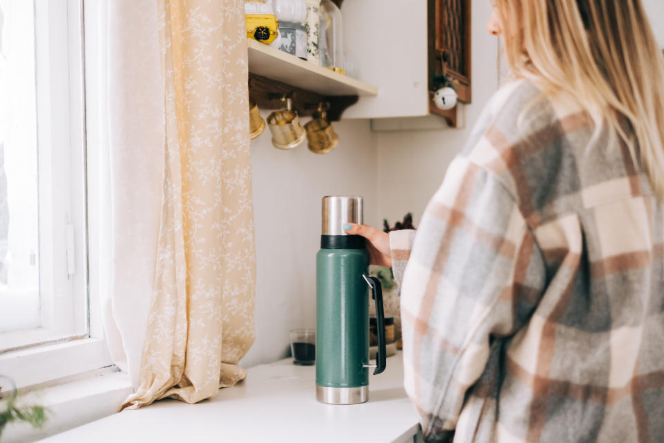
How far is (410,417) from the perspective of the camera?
110 centimetres

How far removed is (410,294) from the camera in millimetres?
839

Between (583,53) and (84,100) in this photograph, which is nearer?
(583,53)

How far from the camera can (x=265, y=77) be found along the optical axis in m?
1.49

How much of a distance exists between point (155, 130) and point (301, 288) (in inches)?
30.6

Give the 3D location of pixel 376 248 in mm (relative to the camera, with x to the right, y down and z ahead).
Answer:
(81, 50, 1181)

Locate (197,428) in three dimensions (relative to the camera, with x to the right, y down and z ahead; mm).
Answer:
(-210, 322, 1002)

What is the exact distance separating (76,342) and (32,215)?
237mm

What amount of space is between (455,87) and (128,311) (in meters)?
1.15

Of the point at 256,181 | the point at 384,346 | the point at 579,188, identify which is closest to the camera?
the point at 579,188

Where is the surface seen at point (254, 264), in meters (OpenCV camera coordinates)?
(-0.15, 0.08, 1.27)

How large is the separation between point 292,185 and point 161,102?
2.19 feet

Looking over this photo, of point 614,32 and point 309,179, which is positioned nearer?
point 614,32

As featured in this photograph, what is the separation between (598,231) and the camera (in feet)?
2.53

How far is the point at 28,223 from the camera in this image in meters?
1.09

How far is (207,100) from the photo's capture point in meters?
1.12

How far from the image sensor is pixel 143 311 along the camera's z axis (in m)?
1.07

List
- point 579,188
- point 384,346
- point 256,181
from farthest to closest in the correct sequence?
point 256,181 > point 384,346 > point 579,188

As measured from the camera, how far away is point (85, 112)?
115 cm

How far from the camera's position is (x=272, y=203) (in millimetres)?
1615

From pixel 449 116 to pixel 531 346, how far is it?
1313 mm

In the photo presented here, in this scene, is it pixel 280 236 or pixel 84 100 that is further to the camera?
pixel 280 236

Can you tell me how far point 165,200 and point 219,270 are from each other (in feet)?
0.51
